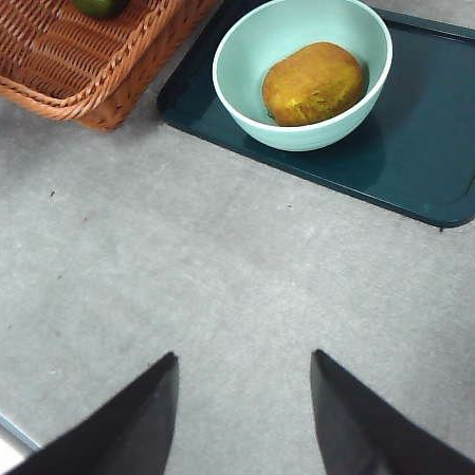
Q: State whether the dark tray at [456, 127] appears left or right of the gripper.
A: right
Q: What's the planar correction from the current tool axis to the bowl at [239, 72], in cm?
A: Shift 0.2 centimeters left and 6.8 centimeters up.
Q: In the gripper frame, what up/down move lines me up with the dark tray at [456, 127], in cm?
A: The gripper should go 3.2 centimeters up.
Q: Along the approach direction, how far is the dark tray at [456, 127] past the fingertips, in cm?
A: 24.5 centimeters.
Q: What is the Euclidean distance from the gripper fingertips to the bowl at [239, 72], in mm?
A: Estimated at 283 millimeters.
